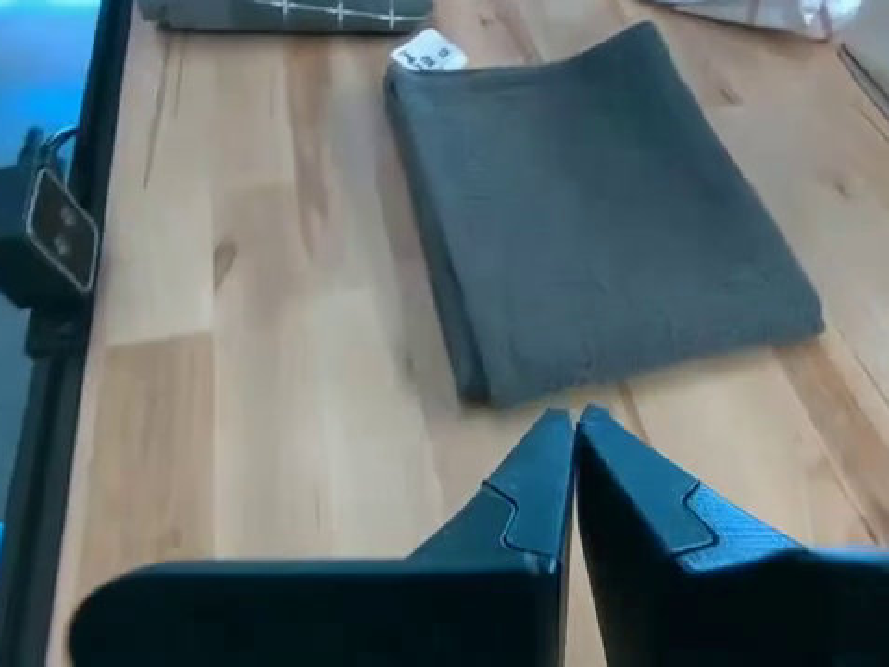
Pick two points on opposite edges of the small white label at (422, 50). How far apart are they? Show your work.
Real span ≈ 4.5 cm
Endpoints: (395, 50), (460, 50)
Span in pixels = 460 - 395 = 65 px
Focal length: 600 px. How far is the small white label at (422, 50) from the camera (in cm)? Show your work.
Depth = focal length × real span / span in pixels = 600 × 4.5 / 65 = 41.5 cm
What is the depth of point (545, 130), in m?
0.38
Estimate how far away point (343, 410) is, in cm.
26.3
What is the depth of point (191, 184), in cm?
33.0
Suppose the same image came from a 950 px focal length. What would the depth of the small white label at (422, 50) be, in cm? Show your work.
Depth = focal length × real span / span in pixels = 950 × 4.5 / 65 = 65.8 cm
